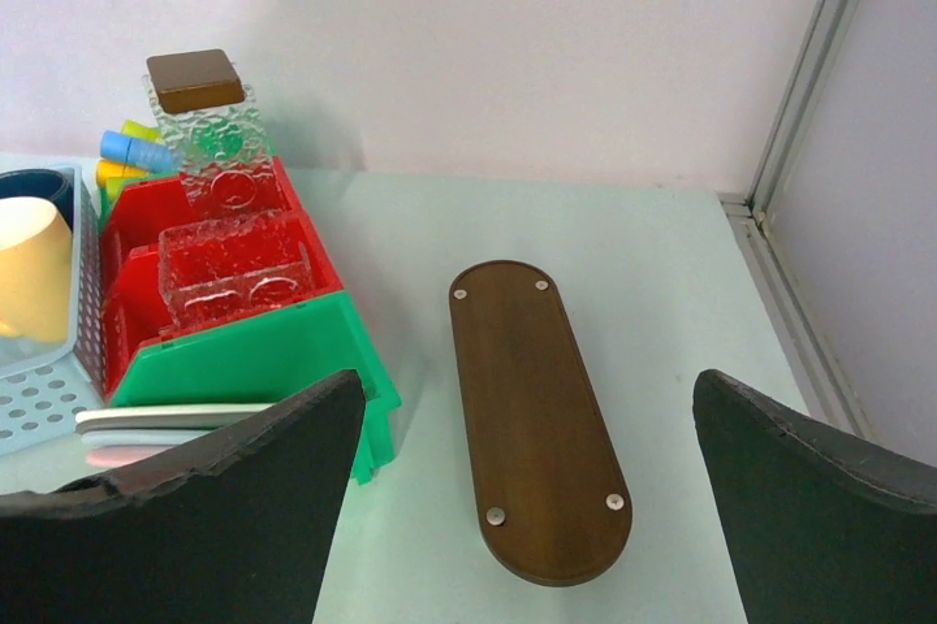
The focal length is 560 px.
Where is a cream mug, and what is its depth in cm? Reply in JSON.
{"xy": [18, 228], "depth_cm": 44.8}
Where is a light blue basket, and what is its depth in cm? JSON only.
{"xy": [38, 382], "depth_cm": 37.9}
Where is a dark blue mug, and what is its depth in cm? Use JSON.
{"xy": [26, 182], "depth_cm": 52.6}
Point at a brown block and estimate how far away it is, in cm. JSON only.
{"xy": [195, 78], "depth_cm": 44.8}
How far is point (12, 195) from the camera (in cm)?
53.0
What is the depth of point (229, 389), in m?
0.422
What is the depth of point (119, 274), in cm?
46.0
